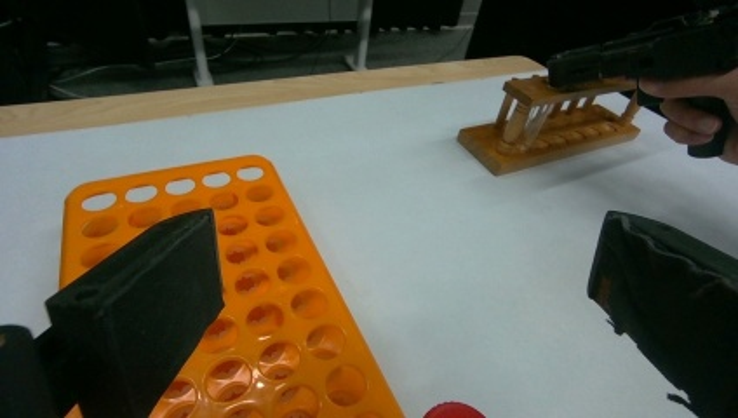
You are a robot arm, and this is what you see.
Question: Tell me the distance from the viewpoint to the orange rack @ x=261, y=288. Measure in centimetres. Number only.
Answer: 20.0

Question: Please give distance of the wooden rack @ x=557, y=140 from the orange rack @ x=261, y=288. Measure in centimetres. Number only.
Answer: 36.5

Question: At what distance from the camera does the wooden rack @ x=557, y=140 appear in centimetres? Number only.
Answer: 41.9

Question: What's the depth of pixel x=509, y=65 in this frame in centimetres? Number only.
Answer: 65.8

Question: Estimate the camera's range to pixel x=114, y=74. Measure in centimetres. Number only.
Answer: 162.9

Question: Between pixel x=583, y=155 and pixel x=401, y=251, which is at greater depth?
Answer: pixel x=583, y=155

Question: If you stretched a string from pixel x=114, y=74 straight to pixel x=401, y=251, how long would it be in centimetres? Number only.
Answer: 186.1

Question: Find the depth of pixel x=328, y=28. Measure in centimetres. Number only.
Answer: 220.5

